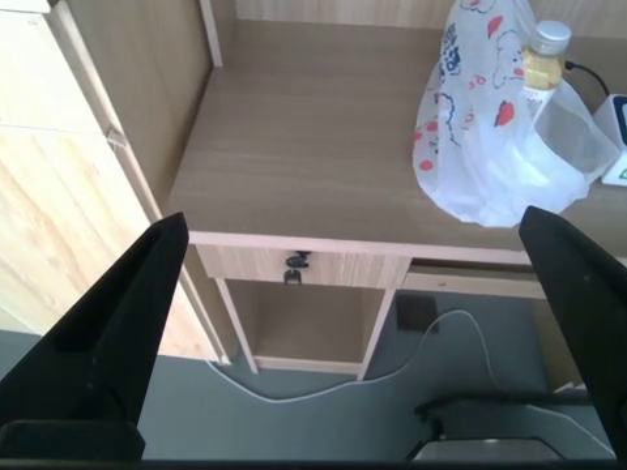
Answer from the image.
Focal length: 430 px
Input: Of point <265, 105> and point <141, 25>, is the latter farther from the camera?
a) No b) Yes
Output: a)
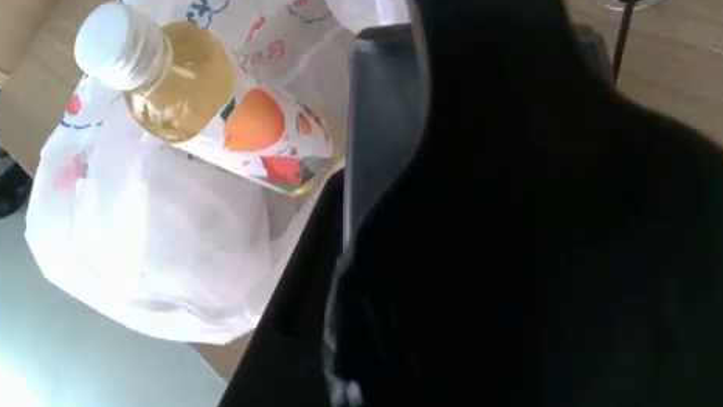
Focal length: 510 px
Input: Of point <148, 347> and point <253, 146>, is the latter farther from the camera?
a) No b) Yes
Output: a)
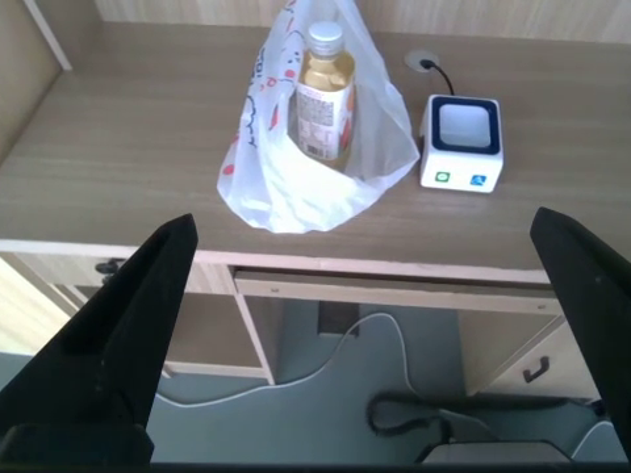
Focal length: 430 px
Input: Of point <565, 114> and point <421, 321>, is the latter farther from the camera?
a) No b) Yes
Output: b)
